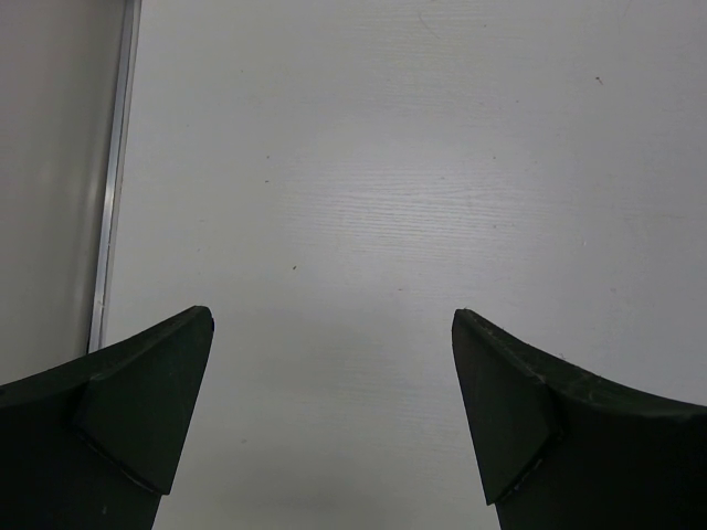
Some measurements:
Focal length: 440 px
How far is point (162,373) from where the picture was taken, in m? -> 0.113 metres
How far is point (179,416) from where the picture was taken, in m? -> 0.124 metres
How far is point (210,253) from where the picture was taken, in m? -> 0.452 metres
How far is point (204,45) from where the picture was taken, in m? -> 0.475 metres
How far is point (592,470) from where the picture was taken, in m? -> 0.065 metres
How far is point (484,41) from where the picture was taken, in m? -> 0.461 metres
